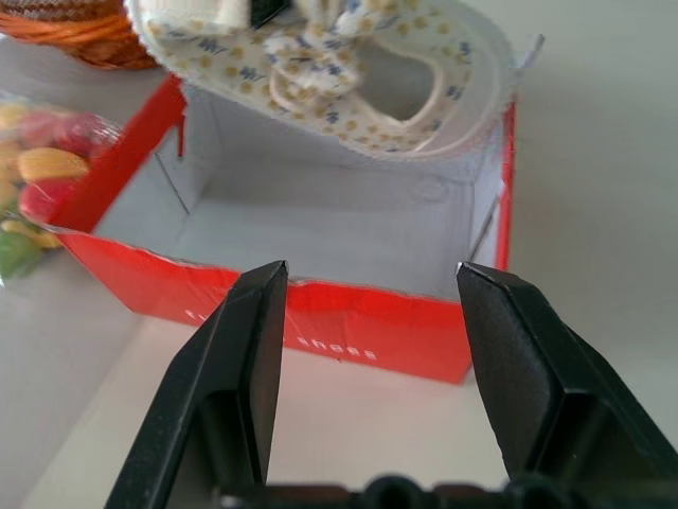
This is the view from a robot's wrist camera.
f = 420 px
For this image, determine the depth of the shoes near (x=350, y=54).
Around 15.4 cm.
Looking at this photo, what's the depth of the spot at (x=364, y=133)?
Around 18.2 cm.
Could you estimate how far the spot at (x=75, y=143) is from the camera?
Around 26.8 cm.
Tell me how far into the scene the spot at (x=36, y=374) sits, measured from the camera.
Around 23.2 cm.
